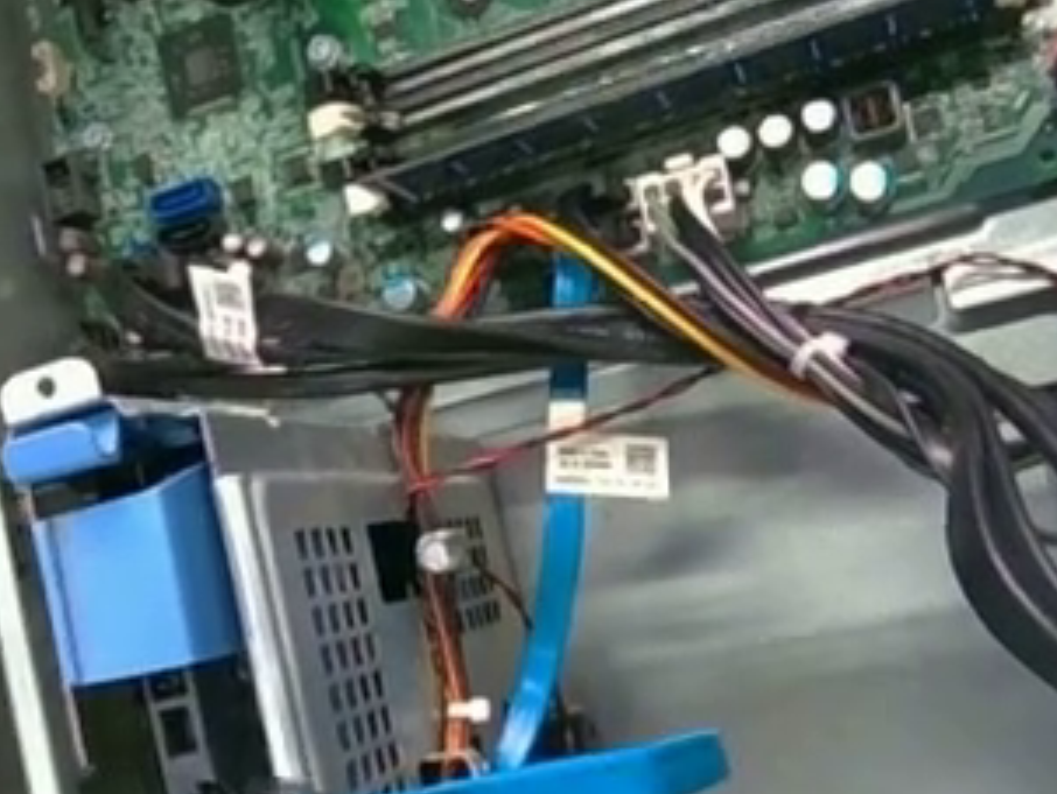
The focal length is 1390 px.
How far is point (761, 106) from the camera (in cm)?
29.8
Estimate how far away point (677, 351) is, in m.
0.266
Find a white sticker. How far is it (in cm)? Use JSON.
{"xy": [628, 470], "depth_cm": 28.0}
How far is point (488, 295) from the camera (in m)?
0.313
